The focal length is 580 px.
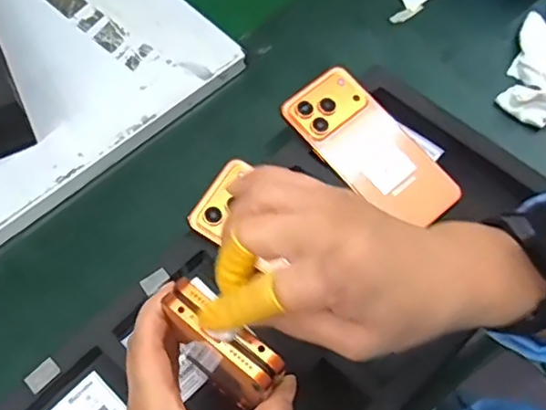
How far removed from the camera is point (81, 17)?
62.9 centimetres

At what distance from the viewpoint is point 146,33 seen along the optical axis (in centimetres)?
61.6

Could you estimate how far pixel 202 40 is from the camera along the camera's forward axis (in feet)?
1.995

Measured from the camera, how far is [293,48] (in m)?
0.608

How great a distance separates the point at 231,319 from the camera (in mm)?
283

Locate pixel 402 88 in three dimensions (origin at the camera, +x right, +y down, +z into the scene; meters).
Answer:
(0.116, -0.104, 0.569)

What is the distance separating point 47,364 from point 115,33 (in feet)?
1.157

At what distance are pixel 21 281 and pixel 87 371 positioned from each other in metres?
0.101

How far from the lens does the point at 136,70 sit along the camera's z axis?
0.591 meters

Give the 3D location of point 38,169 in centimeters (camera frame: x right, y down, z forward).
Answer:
(-21.7, -3.1, 53.0)

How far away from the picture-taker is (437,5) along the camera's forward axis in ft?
2.196

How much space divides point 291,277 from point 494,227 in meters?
0.130

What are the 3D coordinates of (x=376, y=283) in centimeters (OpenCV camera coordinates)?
(4.5, 3.6, 25.9)

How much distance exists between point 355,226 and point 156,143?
32.7 centimetres

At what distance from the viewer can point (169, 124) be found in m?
0.562

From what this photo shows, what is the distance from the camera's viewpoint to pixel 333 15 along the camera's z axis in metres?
0.627

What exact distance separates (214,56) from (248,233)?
356mm

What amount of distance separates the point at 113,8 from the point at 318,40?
0.716ft
